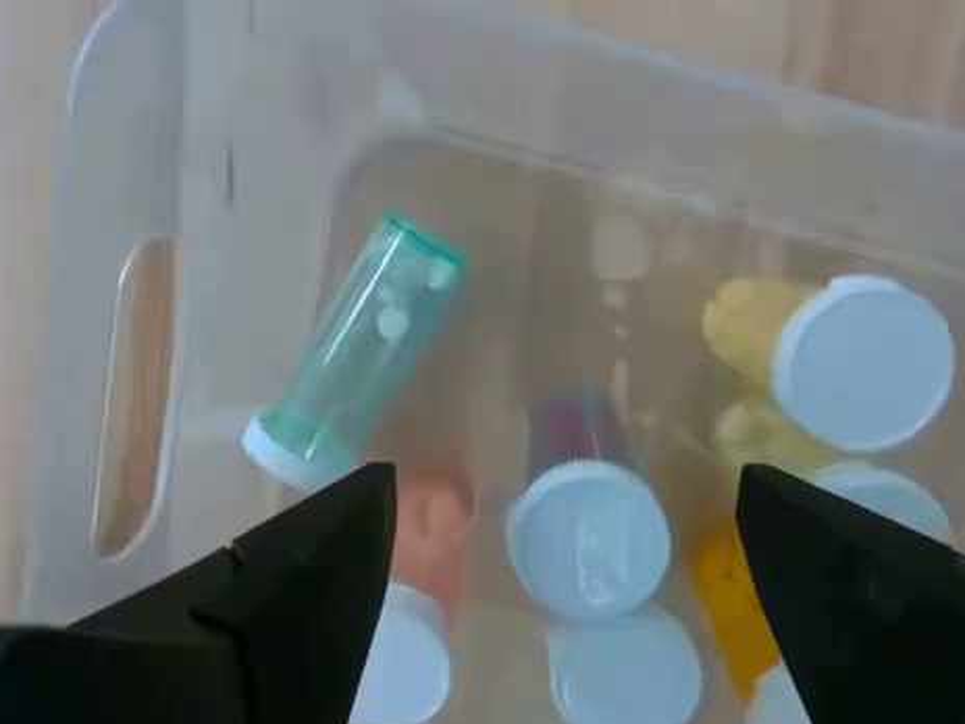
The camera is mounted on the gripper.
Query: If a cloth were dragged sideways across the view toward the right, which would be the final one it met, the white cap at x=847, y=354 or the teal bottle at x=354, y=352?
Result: the white cap
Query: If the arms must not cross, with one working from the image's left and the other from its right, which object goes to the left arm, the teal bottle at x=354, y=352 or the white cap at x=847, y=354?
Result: the teal bottle
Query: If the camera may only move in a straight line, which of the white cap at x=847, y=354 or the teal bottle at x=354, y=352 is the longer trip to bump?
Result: the teal bottle
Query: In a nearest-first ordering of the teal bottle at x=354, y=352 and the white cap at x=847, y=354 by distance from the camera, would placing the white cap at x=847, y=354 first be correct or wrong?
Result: correct
